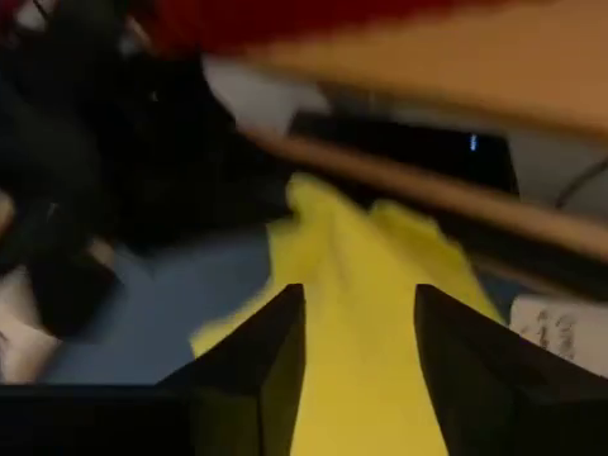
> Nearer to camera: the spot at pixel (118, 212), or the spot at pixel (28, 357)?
The spot at pixel (118, 212) is the nearer one.
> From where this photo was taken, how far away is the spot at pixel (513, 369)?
About 6.1 centimetres.
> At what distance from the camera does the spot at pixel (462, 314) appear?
About 8.3 centimetres.
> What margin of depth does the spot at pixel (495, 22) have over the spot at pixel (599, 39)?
4.2 centimetres behind.
